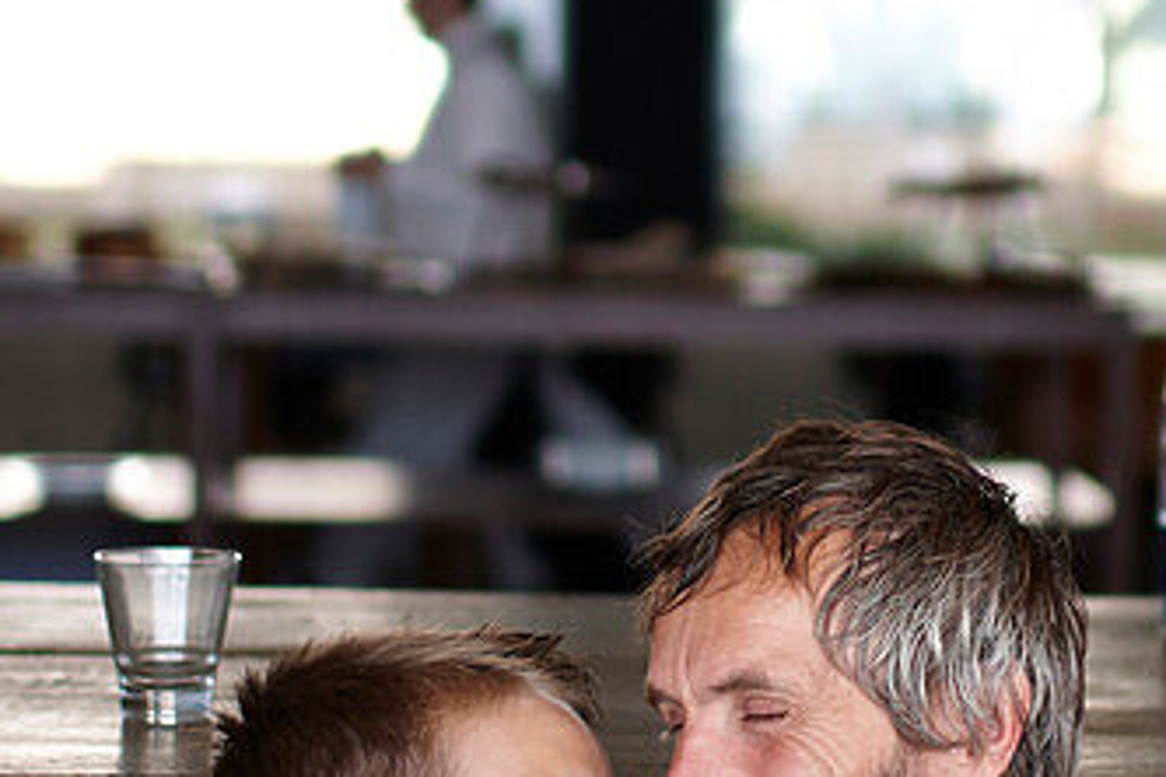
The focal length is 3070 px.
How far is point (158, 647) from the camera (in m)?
1.853
